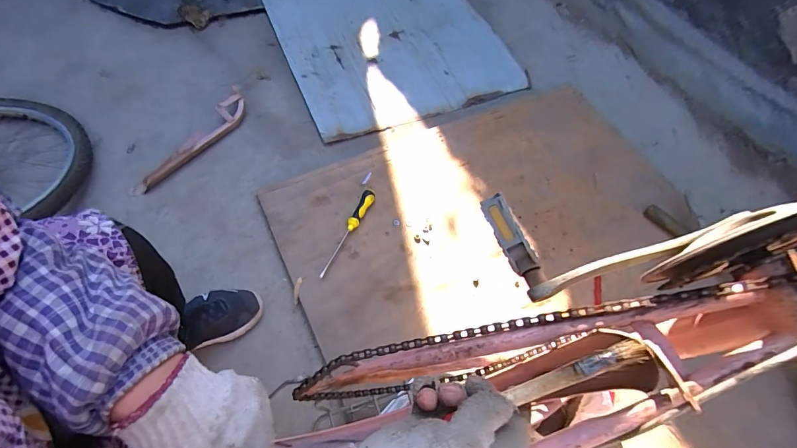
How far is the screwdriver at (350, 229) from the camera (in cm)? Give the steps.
Edge pixels: (373, 190), (321, 279)
True span across the view ≈ 23.7 cm
Span in the image = sqrt((373 - 321)^2 + (279 - 190)^2) = 103 px
Focal length ≈ 390 px
Depth = focal length * true span / span in the image = 390 * 23.7 / 103 = 89.7 cm
